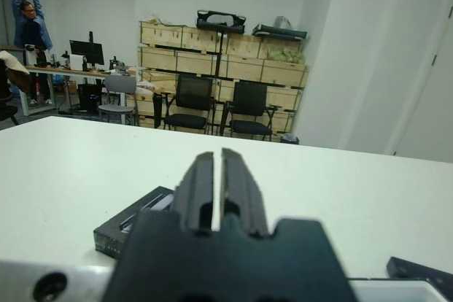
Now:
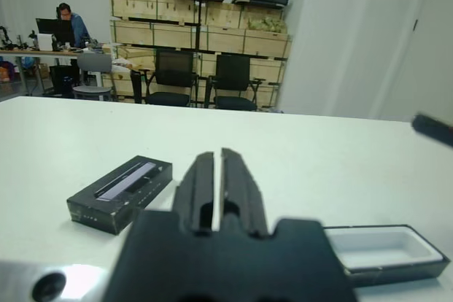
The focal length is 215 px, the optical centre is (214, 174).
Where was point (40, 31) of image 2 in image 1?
[73, 52]
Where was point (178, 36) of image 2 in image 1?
[199, 63]
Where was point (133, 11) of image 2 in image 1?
[160, 39]
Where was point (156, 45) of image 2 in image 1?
[178, 71]
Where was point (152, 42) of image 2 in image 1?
[175, 68]
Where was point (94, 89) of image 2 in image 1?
[117, 108]
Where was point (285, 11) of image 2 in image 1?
[303, 43]
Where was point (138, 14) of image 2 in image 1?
[164, 42]
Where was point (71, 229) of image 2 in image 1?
[94, 258]
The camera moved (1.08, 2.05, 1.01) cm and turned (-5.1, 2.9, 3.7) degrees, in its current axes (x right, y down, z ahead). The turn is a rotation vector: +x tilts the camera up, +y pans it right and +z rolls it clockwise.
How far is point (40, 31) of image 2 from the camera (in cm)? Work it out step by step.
In image 1: (73, 52)
Lens distortion: small
With the camera's turn undone = (73, 52) rotated by (5.1, -2.9, -3.7) degrees = (39, 31)
Parallax in x = 39 - 40 = -1 px, too small to triangulate
Depth by eye ≈ 247.4 cm
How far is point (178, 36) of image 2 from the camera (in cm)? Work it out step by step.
In image 1: (199, 63)
Lens distortion: small
With the camera's turn undone = (199, 63) rotated by (5.1, -2.9, -3.7) degrees = (179, 38)
Parallax in y = 38 - 36 = 2 px, too small to triangulate
Depth by eye ≈ 203.8 cm
